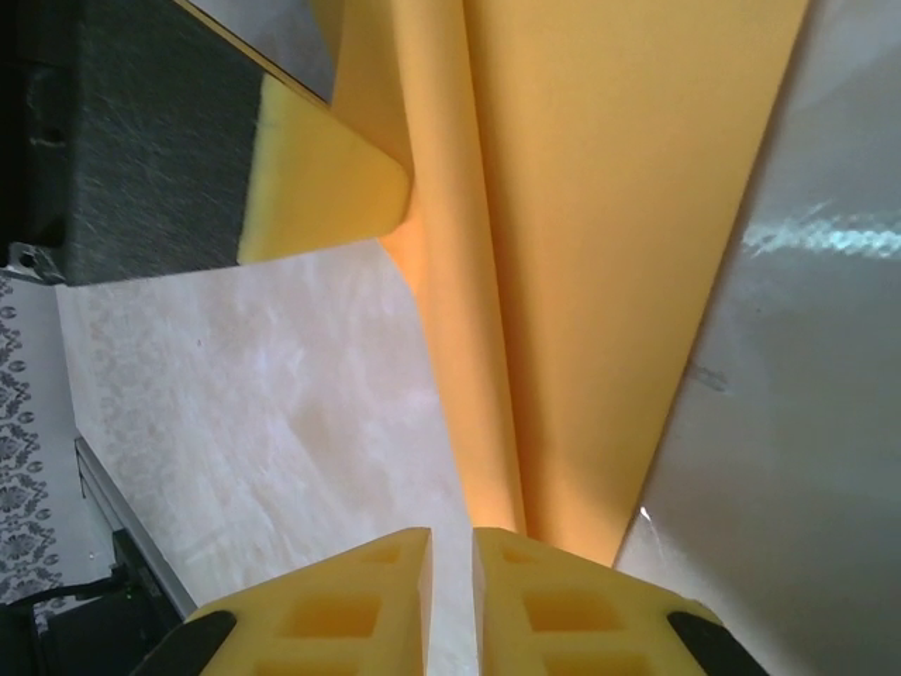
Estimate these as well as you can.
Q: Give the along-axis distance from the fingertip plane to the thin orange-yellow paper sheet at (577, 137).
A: 3.2 cm
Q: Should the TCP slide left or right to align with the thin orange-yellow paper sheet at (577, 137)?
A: Right
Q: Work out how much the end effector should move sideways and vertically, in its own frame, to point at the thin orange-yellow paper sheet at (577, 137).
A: 2.1 cm right, 6.3 cm up
